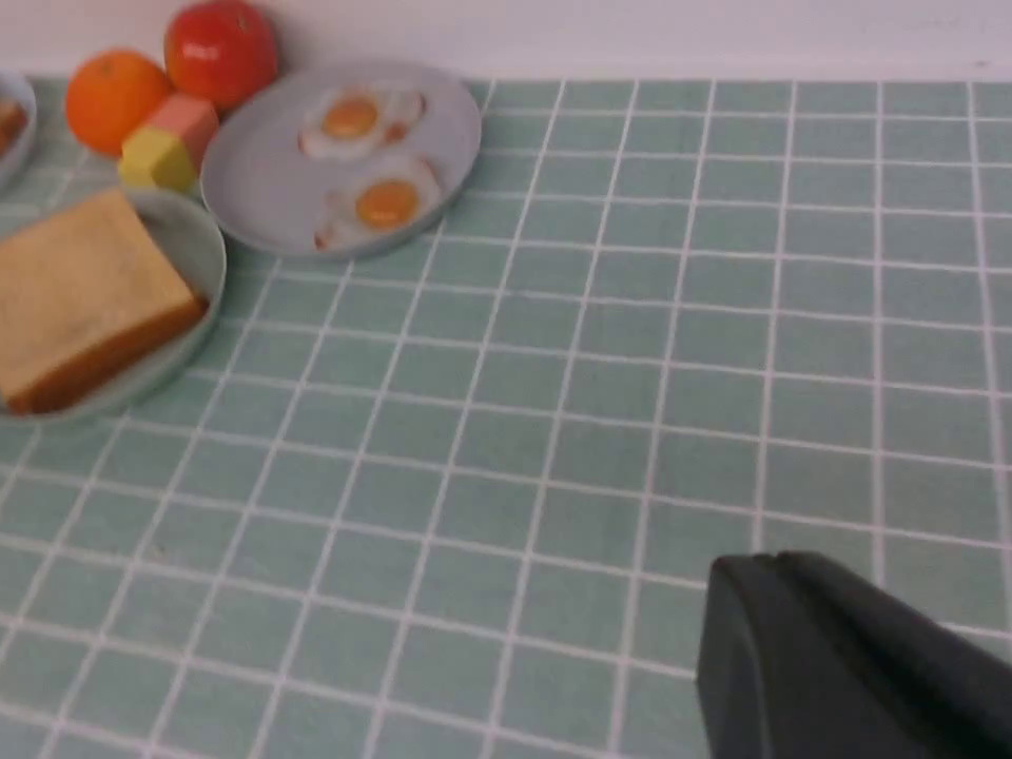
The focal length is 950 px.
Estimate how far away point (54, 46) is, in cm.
78.2
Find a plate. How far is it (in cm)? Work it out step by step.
Position in the image: (266, 182)
Edges: (200, 188), (480, 137)
Size in the image = sqrt((480 - 200)^2 + (188 - 137)^2) = 285 px
Physical size: about 18.6 cm
Distance from the camera = focal length * physical size / size in the image = 950 * 18.6 / 285 = 62.0 cm
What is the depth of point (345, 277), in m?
0.579
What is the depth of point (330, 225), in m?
0.596
